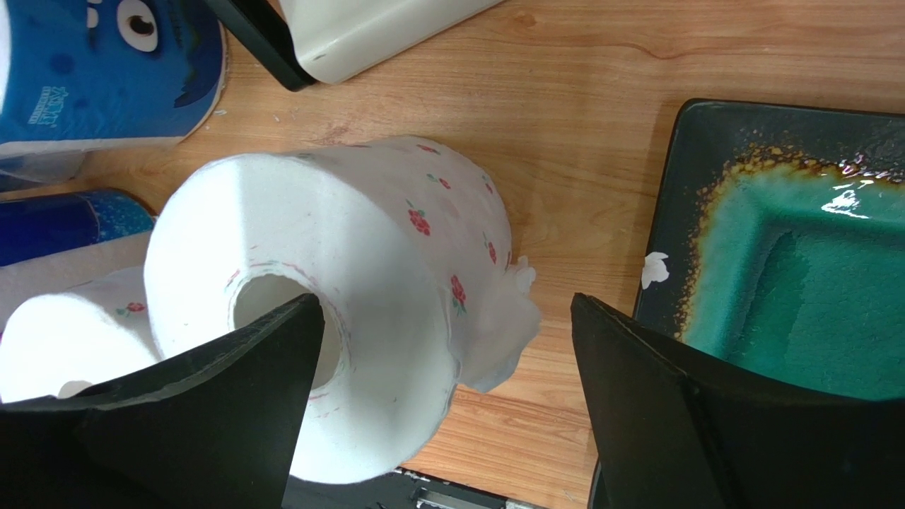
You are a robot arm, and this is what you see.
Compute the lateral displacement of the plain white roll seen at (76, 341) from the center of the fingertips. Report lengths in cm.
Left 13.9 cm.

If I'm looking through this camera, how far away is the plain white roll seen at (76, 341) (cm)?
Approx. 17.1 cm.

